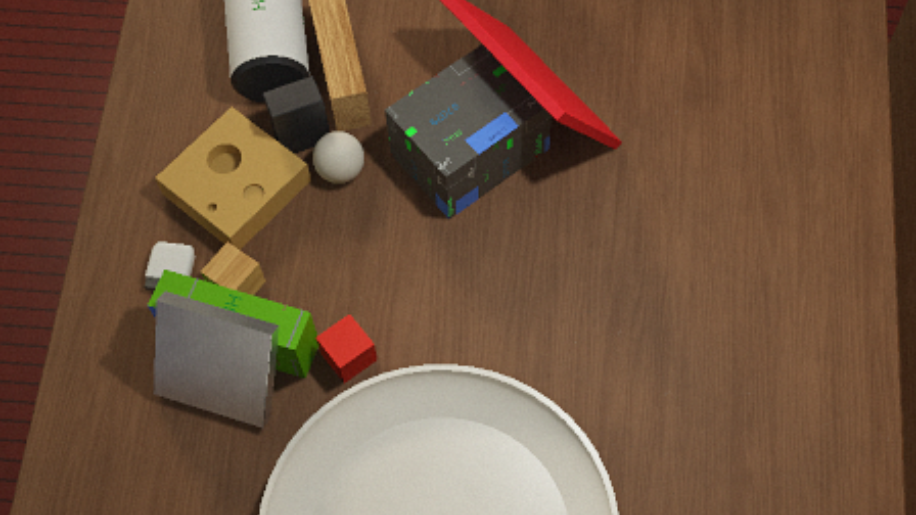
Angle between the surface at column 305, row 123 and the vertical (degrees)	0°
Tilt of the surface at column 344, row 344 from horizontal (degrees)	0°
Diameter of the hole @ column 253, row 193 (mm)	18 mm
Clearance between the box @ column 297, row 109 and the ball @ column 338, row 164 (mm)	9 mm
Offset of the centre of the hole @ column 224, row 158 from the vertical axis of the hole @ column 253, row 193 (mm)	42 mm
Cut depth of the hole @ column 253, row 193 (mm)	3 mm
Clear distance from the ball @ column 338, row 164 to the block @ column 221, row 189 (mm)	6 mm
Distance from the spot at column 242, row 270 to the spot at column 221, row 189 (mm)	81 mm
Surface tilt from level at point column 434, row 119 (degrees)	0°
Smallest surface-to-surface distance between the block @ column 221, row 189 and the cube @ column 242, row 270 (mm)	6 mm
